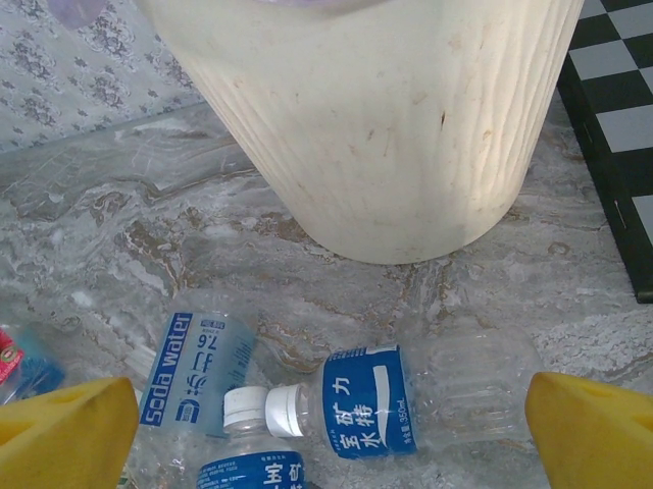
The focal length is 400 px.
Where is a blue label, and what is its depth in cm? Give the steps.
Pixel: (371, 400)
Opposite edges: (358, 348), (373, 456)
Size in the image = sqrt((373 - 358)^2 + (456 - 348)^2) = 109 px
True size ≈ 5.9 cm
Depth = focal length * true size / size in the image = 400 * 5.9 / 109 = 21.7 cm
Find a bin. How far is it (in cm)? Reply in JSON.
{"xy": [388, 122], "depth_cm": 18.0}
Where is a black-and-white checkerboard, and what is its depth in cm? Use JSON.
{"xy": [612, 102], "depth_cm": 29.8}
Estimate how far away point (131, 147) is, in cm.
50.9
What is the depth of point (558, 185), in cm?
31.8
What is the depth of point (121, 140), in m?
0.523
